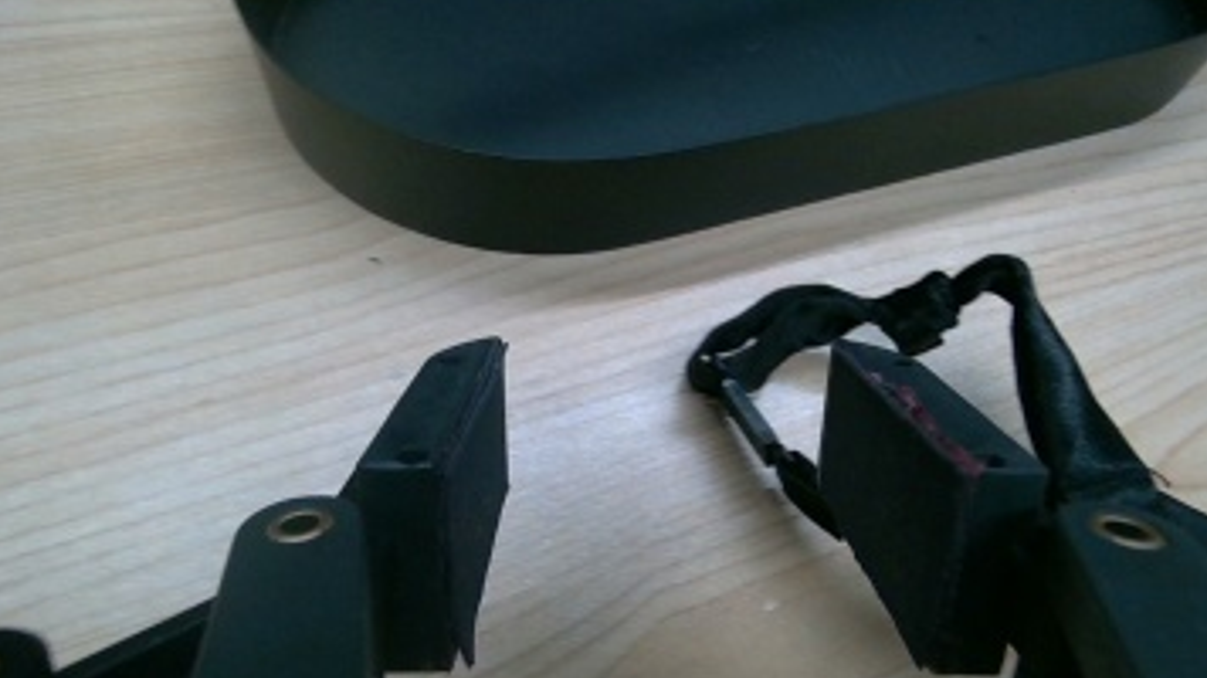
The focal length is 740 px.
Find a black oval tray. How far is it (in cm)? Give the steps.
Position in the image: (550, 100)
Endpoints: (276, 100), (1168, 100)
Size in pixels = 1168 - 276 = 892 px
Real size ~ 23.7 cm
Depth = focal length * real size / size in pixels = 740 * 23.7 / 892 = 19.7 cm
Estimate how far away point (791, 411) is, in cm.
15.5
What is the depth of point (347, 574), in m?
0.06
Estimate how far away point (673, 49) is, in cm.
21.1
